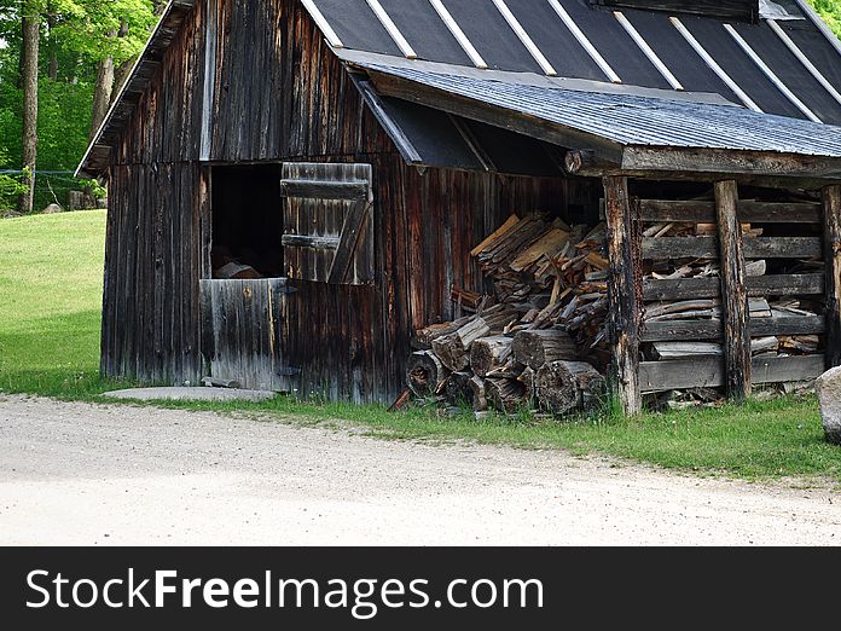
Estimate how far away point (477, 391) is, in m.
13.250
